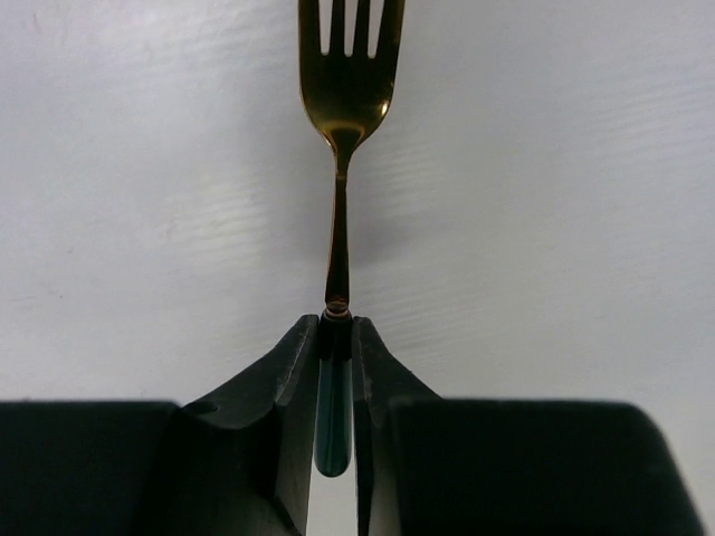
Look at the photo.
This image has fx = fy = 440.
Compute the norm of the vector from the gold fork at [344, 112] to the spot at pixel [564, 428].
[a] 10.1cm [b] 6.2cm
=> [a]
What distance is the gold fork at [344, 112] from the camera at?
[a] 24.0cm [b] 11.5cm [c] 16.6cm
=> [b]
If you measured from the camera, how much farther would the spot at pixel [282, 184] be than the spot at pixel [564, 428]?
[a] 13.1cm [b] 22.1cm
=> [a]
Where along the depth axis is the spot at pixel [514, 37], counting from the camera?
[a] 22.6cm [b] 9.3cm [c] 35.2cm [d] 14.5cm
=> [d]
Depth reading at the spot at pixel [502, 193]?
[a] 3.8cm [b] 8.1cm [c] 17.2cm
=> [c]
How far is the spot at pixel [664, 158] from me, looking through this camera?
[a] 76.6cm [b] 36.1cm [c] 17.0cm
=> [c]
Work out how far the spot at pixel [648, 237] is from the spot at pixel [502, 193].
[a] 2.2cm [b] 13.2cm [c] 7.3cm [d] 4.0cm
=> [c]
